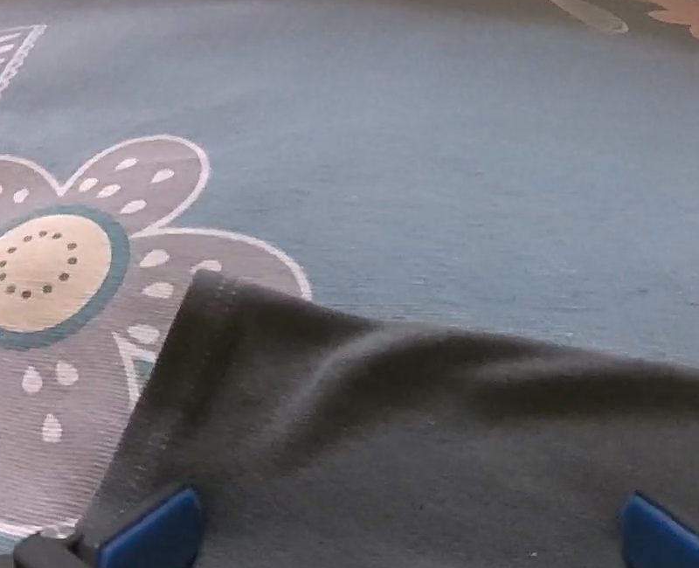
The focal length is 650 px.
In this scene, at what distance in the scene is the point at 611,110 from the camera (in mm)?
286

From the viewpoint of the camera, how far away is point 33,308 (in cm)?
18.6

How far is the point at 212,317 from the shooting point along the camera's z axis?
6.91 inches

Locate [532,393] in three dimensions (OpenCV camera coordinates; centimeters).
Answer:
(4.7, 2.8, 16.3)

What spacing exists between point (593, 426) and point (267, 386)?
0.085m

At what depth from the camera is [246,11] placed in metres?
0.349

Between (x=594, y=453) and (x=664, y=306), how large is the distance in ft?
0.222

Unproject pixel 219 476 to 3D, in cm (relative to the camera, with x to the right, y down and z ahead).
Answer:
(-3.1, 4.4, 14.6)

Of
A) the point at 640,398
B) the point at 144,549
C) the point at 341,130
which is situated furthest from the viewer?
the point at 341,130

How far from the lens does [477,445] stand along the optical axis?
154mm

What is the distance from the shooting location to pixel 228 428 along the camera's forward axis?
15.6 cm

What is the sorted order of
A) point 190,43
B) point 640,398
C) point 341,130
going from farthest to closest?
point 190,43, point 341,130, point 640,398

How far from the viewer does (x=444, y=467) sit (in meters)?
0.149

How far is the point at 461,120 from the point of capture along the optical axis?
10.54 inches

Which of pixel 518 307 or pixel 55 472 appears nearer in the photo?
pixel 55 472

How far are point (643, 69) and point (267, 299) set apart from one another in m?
0.268

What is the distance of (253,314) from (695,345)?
0.436 feet

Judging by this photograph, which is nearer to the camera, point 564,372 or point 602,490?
point 602,490

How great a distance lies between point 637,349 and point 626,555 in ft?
0.229

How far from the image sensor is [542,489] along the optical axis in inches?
5.70

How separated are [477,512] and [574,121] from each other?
0.197 metres

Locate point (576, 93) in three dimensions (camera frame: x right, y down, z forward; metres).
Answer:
(0.108, -0.095, 0.295)
